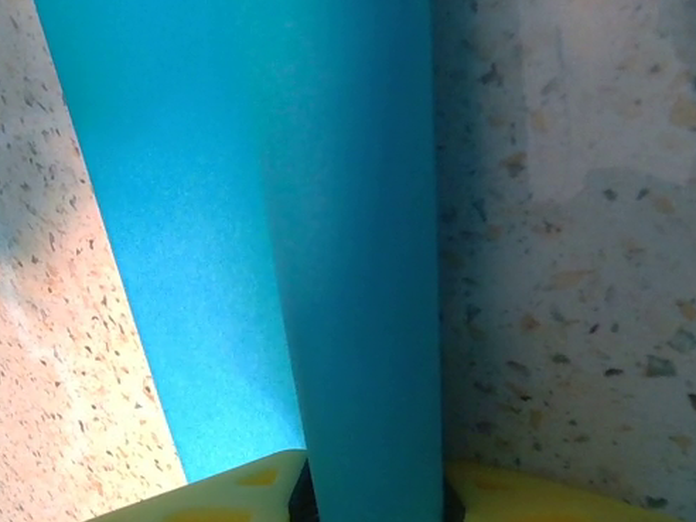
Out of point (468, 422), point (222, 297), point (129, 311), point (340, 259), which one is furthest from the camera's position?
point (129, 311)

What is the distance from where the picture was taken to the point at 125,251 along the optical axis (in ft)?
0.383

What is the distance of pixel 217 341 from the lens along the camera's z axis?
10.8 centimetres

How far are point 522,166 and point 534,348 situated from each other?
24mm

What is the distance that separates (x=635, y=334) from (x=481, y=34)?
39 mm

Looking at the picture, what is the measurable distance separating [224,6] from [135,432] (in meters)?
0.112

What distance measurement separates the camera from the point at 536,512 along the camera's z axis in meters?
0.068

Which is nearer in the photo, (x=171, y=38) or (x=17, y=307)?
(x=171, y=38)

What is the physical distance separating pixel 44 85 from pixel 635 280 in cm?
11.5

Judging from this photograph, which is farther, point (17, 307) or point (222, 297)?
point (17, 307)

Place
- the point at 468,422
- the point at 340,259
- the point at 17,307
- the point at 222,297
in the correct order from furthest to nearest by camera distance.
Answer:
the point at 17,307, the point at 222,297, the point at 468,422, the point at 340,259

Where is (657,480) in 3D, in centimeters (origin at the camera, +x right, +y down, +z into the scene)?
(3.9, 2.8, 6.8)

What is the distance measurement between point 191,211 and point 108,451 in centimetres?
9.9

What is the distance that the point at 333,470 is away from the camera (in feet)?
0.234

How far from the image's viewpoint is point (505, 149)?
6.5 centimetres

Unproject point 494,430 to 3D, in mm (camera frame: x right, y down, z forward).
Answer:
(21, 25, 80)

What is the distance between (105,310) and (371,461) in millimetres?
89

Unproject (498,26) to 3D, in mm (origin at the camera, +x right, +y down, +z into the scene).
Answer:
(17, -26, 61)

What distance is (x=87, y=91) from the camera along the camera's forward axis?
0.105 metres

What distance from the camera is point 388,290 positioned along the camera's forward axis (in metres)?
0.061

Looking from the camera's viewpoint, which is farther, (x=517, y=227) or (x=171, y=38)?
(x=171, y=38)

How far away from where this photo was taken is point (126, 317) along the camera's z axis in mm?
128

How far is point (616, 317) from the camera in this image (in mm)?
64
